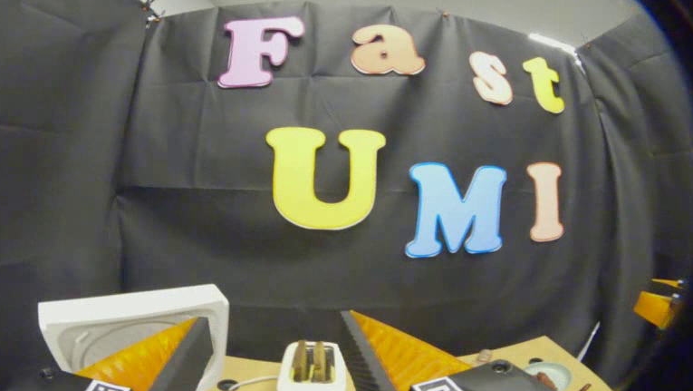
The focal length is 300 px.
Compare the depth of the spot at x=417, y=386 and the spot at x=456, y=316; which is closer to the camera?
The spot at x=417, y=386
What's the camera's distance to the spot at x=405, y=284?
34.6 inches
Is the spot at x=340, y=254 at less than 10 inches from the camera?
No
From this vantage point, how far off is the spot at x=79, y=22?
18.8 inches
